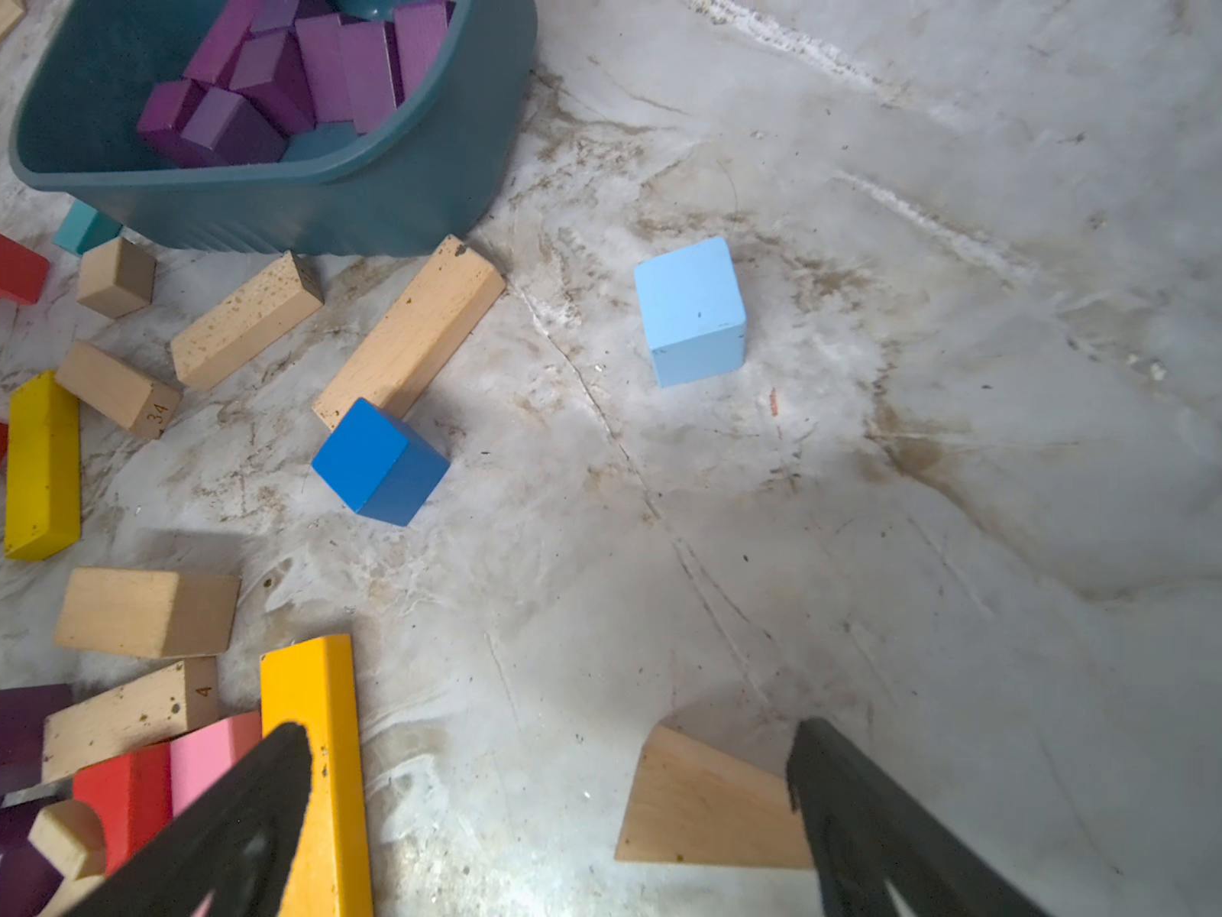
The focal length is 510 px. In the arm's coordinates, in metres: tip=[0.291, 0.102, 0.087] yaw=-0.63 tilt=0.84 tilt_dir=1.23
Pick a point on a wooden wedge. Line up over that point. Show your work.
Wooden wedge: pixel (703, 801)
Going straight down, the gripper lands at: (627, 706)
Error right in the image ≈ 0.023 m
Error up in the image ≈ -0.017 m
Image right, in the arm's axes = (cos(yaw), sin(yaw)) = (cos(-0.63), sin(-0.63)) = (0.808, -0.589)
Image up, in the arm's axes = (-sin(yaw), cos(yaw)) = (0.589, 0.808)
Move = error right × image right + error up × image up = 0.023 × (0.808, -0.589) + (-0.017) × (0.589, 0.808) = (0.009, -0.027) m
Goal = tip + move = (0.291, 0.102) + (0.009, -0.027) = (0.300, 0.075) m
Distance to move = √(0.009² + (-0.027)²) = 0.028 m
Already lined up (within 0.02 m)? 0.028 ≥ 0.02, so no
